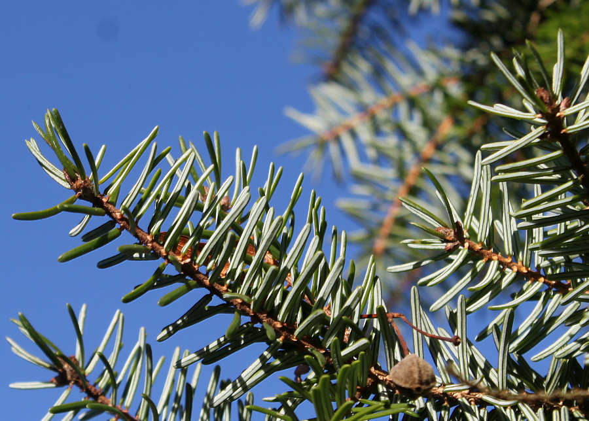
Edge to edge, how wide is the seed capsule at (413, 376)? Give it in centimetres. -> 1.1 cm
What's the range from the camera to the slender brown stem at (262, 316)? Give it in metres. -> 0.215 m
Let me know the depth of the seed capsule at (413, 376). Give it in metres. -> 0.200 m
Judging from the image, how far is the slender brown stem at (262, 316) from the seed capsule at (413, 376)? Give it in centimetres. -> 4.2 cm
